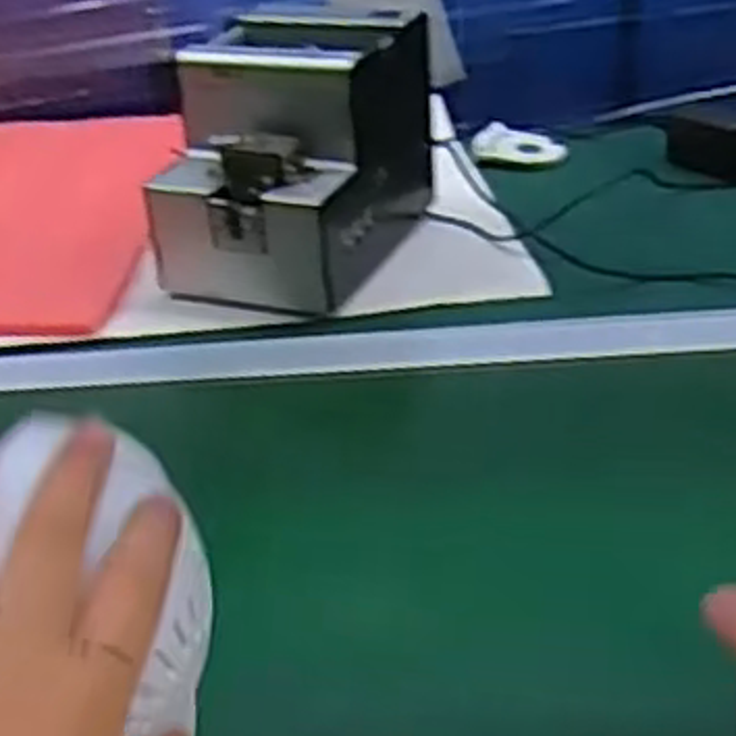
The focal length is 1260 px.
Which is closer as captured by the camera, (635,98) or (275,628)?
(275,628)

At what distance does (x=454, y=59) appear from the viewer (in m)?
1.107

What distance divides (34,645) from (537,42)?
3.142 feet

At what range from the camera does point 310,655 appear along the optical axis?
989 millimetres

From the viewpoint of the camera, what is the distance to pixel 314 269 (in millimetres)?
762

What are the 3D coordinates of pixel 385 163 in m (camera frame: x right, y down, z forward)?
(0.011, -0.132, 0.817)

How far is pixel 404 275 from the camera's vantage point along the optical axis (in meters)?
0.826

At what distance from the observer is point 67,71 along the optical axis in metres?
1.112

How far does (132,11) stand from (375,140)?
1.339 feet

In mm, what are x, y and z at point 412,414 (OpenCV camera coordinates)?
(34, 36, 960)

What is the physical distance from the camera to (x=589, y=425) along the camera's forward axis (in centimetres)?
93.5

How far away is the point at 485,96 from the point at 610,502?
42.1 centimetres

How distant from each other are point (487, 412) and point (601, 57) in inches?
14.72

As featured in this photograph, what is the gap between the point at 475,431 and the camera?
37.71 inches

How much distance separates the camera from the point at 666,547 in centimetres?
92.4

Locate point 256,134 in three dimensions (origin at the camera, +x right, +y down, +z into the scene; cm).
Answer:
(-6.9, -14.4, 77.7)

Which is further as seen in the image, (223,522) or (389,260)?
(223,522)

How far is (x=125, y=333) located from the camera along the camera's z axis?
0.788 m

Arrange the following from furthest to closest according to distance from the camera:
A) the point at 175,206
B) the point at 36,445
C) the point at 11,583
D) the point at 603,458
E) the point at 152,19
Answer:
1. the point at 152,19
2. the point at 603,458
3. the point at 175,206
4. the point at 36,445
5. the point at 11,583

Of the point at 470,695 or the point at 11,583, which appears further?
the point at 470,695

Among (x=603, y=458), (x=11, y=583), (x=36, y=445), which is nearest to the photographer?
(x=11, y=583)

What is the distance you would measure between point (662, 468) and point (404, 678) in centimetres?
25.6

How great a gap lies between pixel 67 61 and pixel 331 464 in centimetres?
44.2
